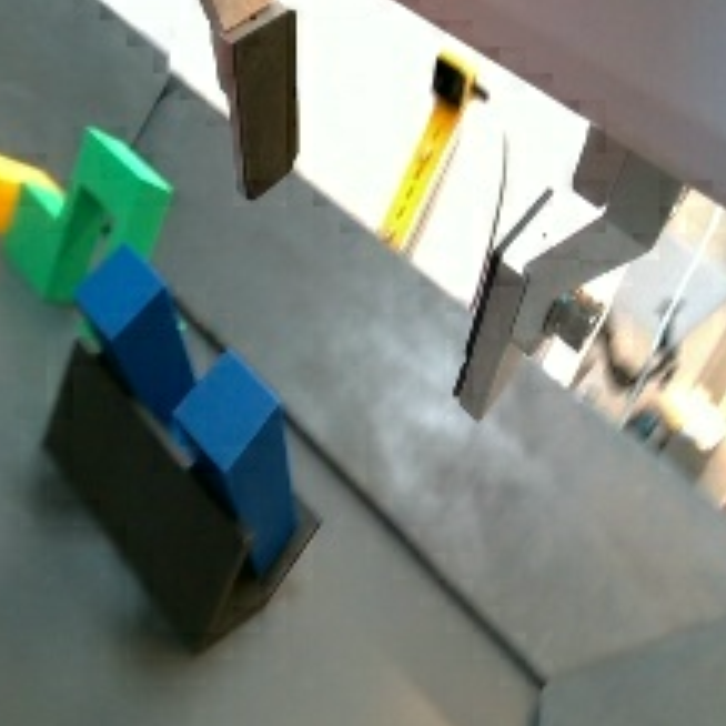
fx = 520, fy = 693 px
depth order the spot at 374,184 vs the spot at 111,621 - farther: The spot at 374,184
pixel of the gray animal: Not in frame
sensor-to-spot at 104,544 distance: 0.233 m
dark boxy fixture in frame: Y
